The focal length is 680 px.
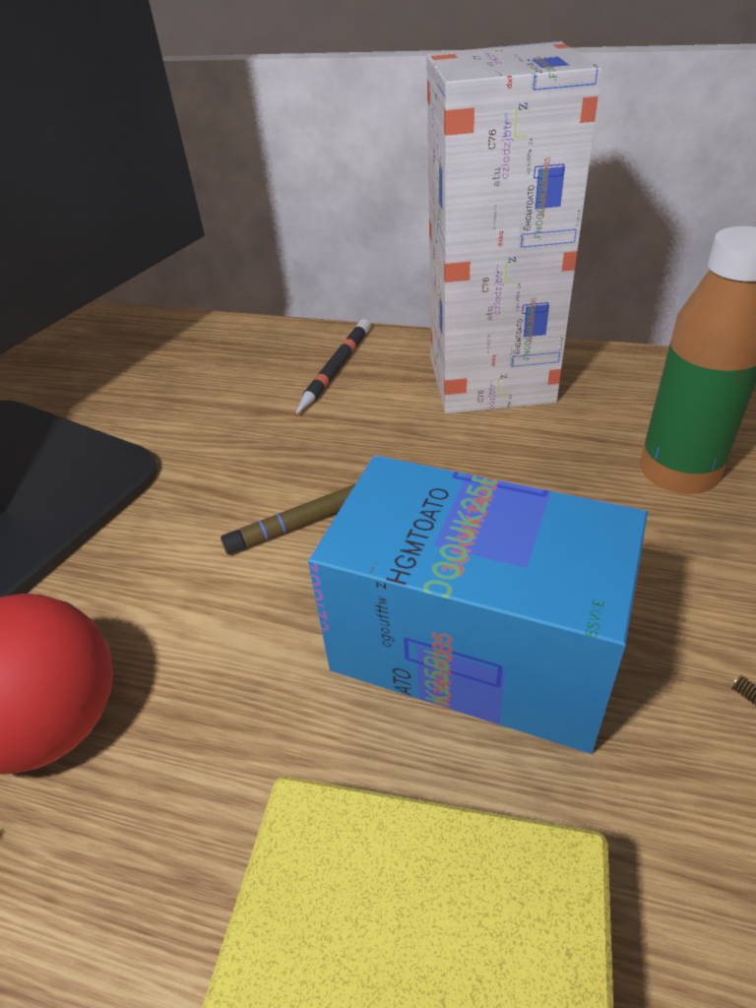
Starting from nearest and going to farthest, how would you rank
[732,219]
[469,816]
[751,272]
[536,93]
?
[469,816], [751,272], [536,93], [732,219]

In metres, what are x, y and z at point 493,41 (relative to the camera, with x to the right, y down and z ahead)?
(0.502, -2.005, 2.964)

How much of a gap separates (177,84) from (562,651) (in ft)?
2.002

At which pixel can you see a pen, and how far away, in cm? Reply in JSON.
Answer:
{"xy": [334, 364], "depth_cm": 49.5}

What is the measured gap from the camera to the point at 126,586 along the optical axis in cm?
36.4

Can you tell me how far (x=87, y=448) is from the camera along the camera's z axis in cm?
43.9

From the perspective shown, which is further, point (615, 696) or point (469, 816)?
point (615, 696)

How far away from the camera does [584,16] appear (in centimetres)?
308.9

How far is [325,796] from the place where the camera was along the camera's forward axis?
23.3 cm

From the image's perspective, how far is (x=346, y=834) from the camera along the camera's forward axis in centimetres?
22.4

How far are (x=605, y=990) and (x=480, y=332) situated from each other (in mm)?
331

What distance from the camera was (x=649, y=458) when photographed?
392 millimetres

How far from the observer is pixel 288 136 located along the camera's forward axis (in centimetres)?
61.1

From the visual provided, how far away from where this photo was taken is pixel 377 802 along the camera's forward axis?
230mm

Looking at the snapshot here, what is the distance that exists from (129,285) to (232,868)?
2.224ft

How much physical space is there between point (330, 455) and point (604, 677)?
239 mm

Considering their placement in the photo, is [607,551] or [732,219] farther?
[732,219]

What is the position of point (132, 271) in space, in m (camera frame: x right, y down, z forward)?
(-0.165, -0.157, 0.460)

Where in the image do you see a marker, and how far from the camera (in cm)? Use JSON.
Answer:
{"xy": [284, 521], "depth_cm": 37.7}
